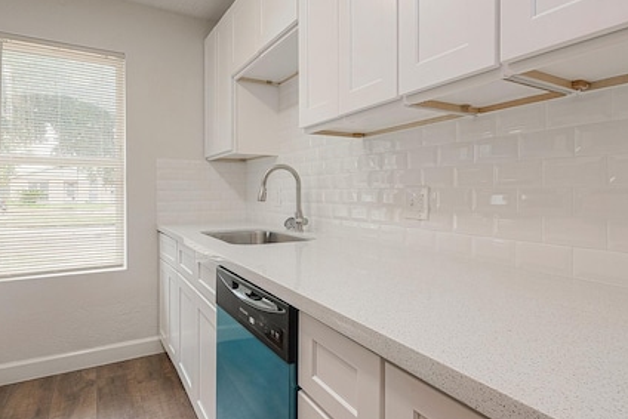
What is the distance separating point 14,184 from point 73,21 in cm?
113

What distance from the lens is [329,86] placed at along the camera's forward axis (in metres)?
1.43

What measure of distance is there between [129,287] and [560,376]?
2.89 metres

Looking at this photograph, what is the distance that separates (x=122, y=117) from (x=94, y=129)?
0.20 meters

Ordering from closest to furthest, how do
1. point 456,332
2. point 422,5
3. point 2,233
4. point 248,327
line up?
point 456,332 < point 422,5 < point 248,327 < point 2,233

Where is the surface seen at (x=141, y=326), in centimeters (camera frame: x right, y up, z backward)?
(-122, -82, -291)

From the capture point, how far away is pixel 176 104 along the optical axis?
2959mm

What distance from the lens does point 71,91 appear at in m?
2.68

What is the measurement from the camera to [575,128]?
96 cm

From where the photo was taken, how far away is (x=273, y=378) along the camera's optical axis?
1.06 metres

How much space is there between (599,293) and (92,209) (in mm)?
2912

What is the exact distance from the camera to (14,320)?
8.44 feet

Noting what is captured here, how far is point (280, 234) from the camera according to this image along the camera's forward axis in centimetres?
227

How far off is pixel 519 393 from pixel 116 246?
115 inches

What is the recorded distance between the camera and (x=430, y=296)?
854 millimetres

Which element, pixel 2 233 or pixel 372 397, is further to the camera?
pixel 2 233

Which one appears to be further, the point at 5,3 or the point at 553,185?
the point at 5,3

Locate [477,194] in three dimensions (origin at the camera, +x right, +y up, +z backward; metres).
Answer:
(0.53, 0.05, -1.22)

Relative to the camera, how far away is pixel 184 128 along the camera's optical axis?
3.00 metres

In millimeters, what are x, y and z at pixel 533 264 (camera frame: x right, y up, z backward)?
(617, -151, -1061)

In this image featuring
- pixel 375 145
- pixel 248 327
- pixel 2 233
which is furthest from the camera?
pixel 2 233

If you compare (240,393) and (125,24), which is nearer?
(240,393)

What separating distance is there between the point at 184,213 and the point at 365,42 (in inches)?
86.5
